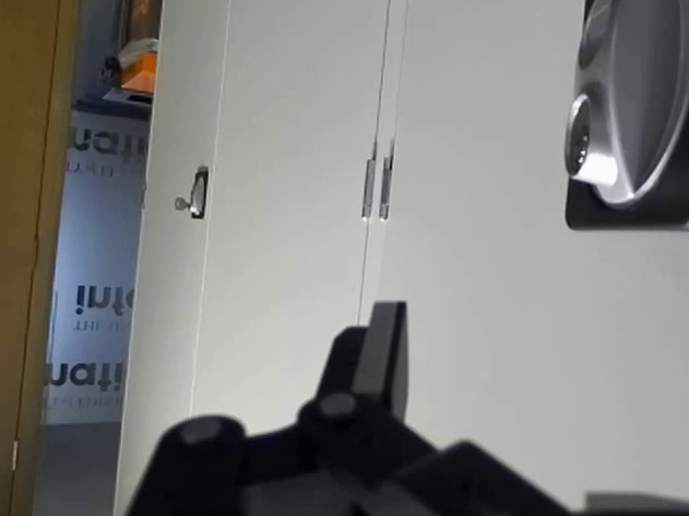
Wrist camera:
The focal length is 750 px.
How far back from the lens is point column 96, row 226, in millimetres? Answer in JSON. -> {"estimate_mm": 2872}
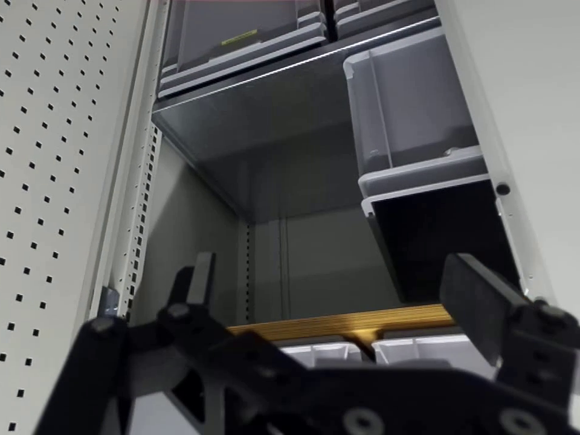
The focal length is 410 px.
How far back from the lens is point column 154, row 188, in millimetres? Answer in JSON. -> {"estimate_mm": 915}
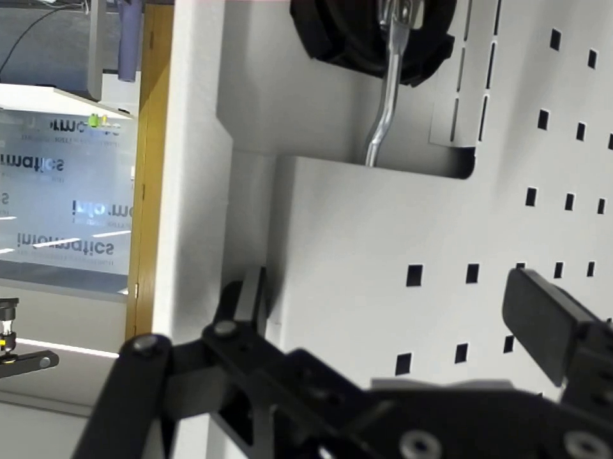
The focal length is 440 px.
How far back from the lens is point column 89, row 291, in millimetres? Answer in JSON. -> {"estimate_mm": 3089}
